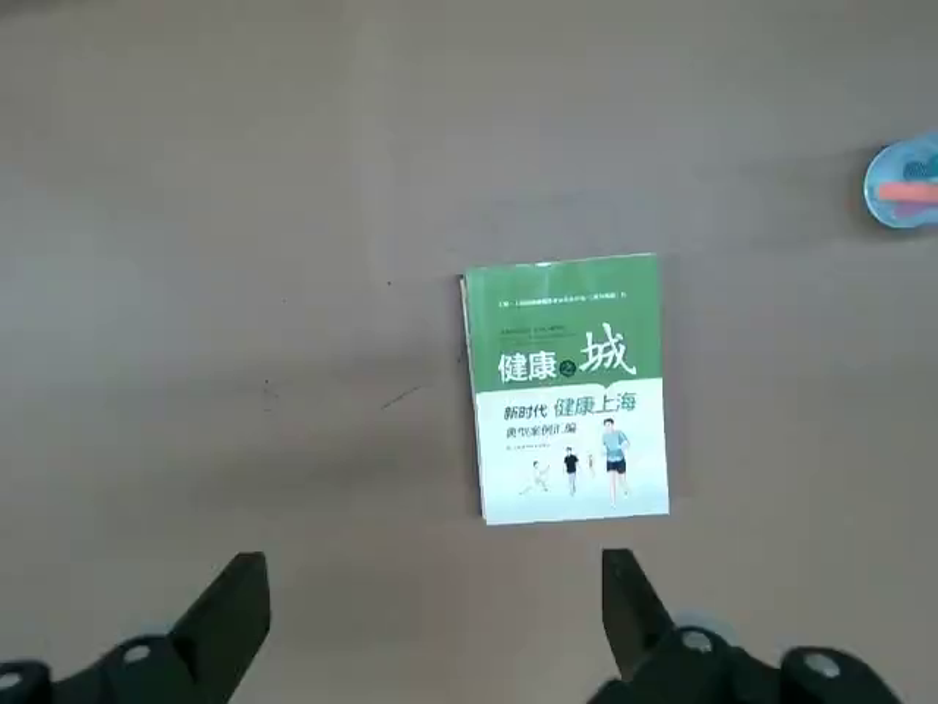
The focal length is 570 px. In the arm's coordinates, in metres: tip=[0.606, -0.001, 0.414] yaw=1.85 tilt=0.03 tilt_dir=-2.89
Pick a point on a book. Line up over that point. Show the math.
Book: pixel (562, 333)
Where the gripper would land: (463, 376)
Gap right in the picture ~ 0.090 m
Gap up in the picture ~ 0.043 m
Picture right, in the arm's axes = (cos(yaw), sin(yaw)) = (cos(1.85), sin(1.85)) = (-0.276, 0.961)
Picture up, in the arm's axes = (-sin(yaw), cos(yaw)) = (-0.961, -0.276)
Move = gap right * picture right + gap up * picture up = 0.090 * (-0.276, 0.961) + 0.043 * (-0.961, -0.276) = (-0.066, 0.075) m
Target = tip + move = (0.606, -0.001) + (-0.066, 0.075) = (0.540, 0.074) m
Length of the move = sqrt((-0.066)**2 + 0.075**2) = 0.100 m
Lined up to begin with (within 0.02 m)? 0.100 >= 0.02, so no
